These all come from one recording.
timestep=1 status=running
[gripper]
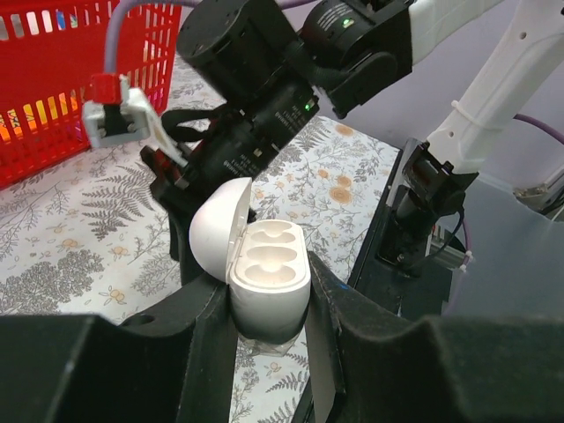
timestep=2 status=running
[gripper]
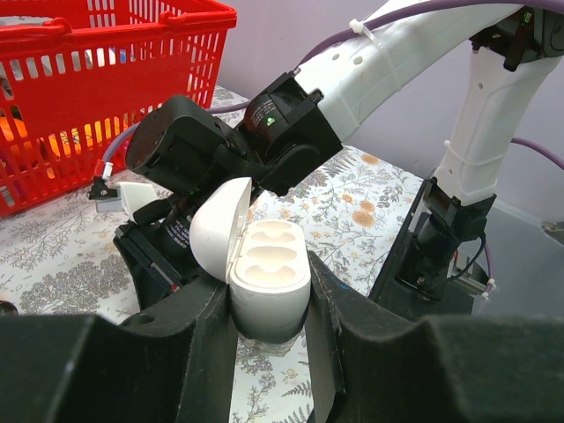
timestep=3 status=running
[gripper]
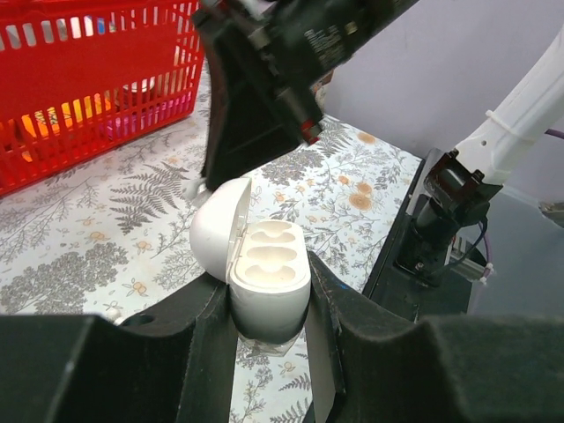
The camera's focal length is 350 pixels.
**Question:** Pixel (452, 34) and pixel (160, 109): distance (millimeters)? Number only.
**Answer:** 542

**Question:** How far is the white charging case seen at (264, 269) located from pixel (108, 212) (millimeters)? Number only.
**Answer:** 424

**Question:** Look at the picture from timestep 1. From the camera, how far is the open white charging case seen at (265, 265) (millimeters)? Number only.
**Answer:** 105

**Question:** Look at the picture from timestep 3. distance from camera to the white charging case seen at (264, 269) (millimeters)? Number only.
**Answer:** 103

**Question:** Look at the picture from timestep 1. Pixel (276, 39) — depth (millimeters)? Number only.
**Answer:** 230

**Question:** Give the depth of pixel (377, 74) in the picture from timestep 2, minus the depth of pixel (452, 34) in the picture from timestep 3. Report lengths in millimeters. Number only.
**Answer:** -350

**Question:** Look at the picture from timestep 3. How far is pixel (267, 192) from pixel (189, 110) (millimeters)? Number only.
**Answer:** 235

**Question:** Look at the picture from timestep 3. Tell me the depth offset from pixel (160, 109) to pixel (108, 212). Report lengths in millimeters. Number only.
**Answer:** -118

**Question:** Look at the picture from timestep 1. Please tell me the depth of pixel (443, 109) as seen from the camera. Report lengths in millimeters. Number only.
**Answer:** 707

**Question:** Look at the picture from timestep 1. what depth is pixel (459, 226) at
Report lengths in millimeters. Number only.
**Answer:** 511

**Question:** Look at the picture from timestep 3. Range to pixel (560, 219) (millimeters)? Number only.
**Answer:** 674

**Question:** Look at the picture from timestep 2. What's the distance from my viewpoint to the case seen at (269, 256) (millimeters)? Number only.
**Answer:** 112

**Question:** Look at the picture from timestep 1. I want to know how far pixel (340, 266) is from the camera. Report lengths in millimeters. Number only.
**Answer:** 482

